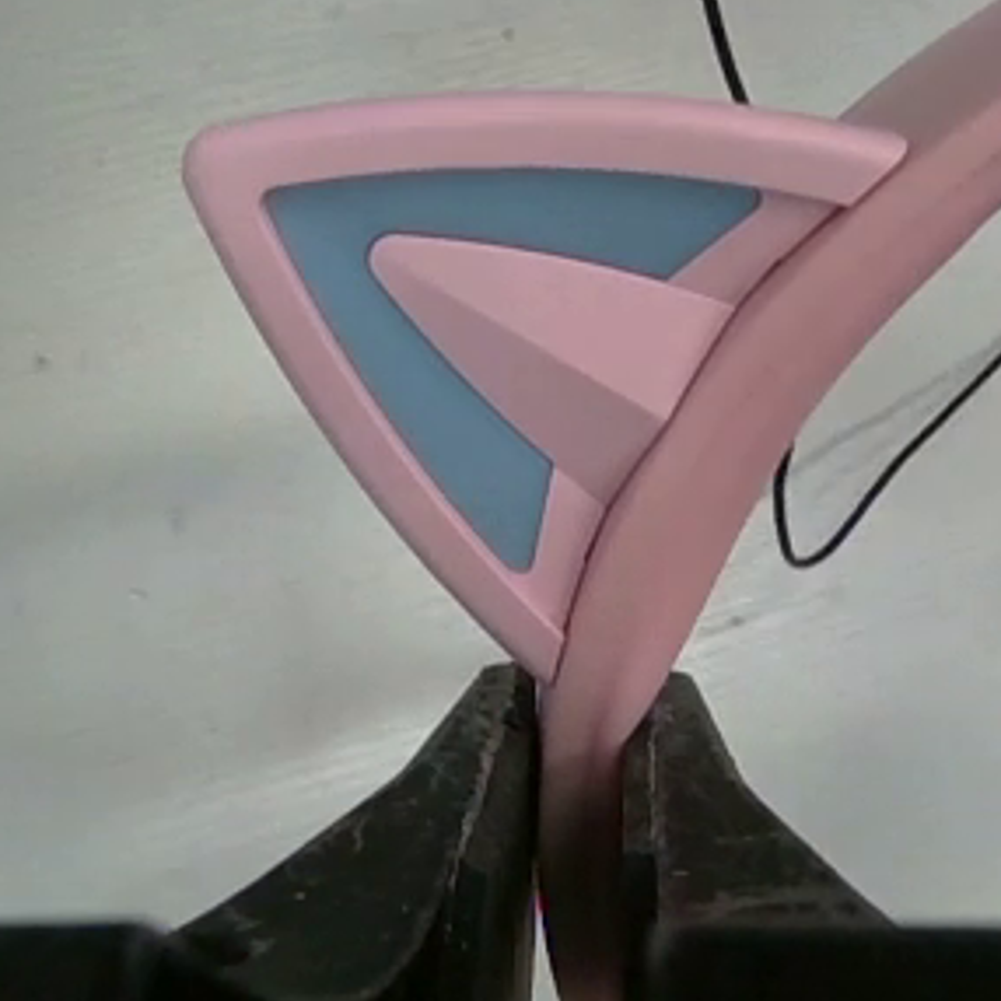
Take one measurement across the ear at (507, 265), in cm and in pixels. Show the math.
Actual size ≈ 3.6 cm
Edge pixels: (288, 116), (685, 385)
Apparent size = √((685 - 288)² + (385 - 116)²) = 480 px
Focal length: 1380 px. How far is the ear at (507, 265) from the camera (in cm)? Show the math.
Depth = focal length × actual size / apparent size = 1380 × 3.6 / 480 = 10.3 cm
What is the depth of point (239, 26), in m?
0.308
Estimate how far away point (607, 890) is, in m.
0.125
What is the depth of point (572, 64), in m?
0.337
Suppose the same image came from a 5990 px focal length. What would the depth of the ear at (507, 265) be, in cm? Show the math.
Depth = focal length × actual size / apparent size = 5990 × 3.6 / 480 = 44.9 cm
